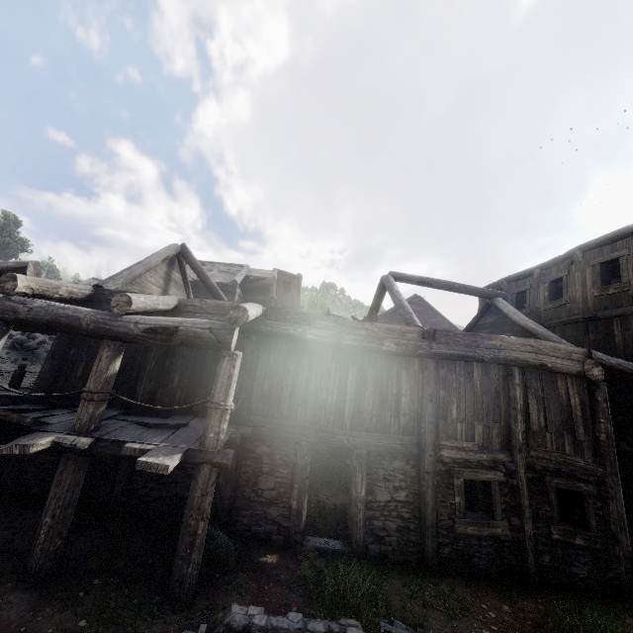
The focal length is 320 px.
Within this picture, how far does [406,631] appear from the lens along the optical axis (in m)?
5.13

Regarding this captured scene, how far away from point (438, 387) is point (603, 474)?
471 cm

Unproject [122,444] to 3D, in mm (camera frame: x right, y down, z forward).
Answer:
(-3466, 2284, 5645)

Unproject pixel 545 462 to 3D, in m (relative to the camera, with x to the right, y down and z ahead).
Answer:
(5.92, 3.77, 8.18)

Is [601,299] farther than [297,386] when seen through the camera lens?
Yes

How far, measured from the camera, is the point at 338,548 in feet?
24.5

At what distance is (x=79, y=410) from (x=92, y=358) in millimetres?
2807

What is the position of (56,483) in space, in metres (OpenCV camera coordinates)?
(-4.45, 2.86, 5.43)

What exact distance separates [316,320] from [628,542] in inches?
376

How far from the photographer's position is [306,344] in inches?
334

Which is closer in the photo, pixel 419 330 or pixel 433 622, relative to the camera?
pixel 433 622

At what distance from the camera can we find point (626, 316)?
34.8 feet

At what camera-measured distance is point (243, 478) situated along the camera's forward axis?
7695mm

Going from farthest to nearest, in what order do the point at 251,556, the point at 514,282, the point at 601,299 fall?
the point at 514,282, the point at 601,299, the point at 251,556

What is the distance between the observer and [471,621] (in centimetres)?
596

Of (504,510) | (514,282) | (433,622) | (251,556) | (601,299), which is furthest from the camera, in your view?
(514,282)

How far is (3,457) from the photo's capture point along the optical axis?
8.13 metres

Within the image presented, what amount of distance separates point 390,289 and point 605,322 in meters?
7.57

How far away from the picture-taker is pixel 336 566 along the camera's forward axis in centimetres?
657

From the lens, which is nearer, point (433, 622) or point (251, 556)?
point (433, 622)

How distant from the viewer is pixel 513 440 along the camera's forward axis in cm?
820

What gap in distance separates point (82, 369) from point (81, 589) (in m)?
4.70

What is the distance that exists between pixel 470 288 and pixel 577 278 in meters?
3.93
